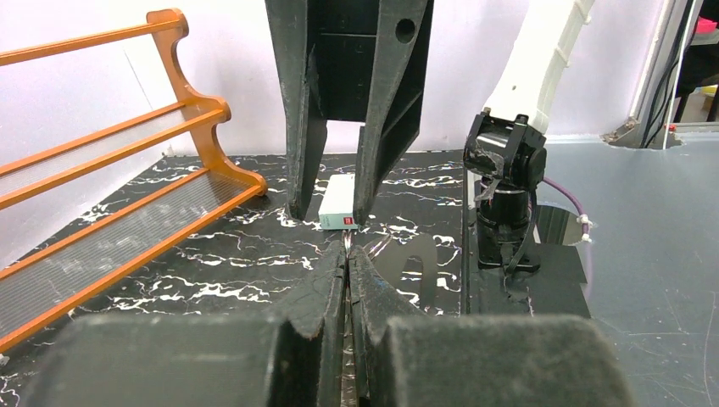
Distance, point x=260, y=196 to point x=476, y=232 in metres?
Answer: I'd say 0.376 metres.
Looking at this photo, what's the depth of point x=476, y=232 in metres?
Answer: 0.499 metres from the camera.
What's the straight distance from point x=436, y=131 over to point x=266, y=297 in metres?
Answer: It comes to 0.483 metres.
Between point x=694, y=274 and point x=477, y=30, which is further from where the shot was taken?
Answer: Point x=477, y=30.
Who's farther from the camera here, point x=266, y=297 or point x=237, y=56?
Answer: Point x=237, y=56 is farther.
